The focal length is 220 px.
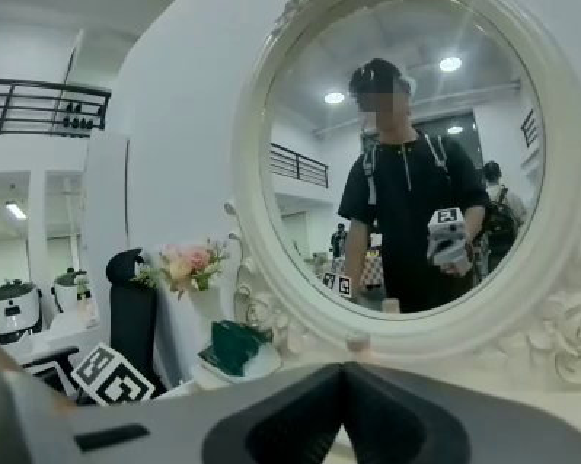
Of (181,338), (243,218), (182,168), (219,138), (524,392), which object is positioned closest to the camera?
(524,392)

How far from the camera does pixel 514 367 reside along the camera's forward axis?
0.146 metres

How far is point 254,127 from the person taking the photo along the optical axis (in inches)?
17.14

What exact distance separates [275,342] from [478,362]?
0.335 m

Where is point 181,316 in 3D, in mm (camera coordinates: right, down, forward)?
(-418, 304, 775)

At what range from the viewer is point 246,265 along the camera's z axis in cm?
43.0

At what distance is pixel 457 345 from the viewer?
0.613ft

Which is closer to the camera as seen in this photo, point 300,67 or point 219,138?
point 300,67

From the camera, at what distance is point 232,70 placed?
0.499 meters

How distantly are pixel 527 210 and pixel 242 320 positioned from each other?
0.532m

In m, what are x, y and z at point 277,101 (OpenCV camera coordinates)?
(-0.035, -0.270, 0.431)

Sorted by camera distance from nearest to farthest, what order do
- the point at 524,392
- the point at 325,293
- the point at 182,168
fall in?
the point at 524,392
the point at 325,293
the point at 182,168

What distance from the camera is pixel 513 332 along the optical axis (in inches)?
5.93

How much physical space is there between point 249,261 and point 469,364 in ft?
1.301

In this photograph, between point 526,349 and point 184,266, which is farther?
point 184,266

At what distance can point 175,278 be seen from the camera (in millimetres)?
414

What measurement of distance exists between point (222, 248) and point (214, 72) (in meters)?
0.499

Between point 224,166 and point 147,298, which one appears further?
point 147,298

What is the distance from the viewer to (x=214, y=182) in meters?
0.528

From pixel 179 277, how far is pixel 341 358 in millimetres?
330

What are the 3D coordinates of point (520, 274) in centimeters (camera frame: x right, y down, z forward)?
(24.3, 4.1, 15.3)

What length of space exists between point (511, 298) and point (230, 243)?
476 mm

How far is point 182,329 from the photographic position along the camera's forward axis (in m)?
0.789
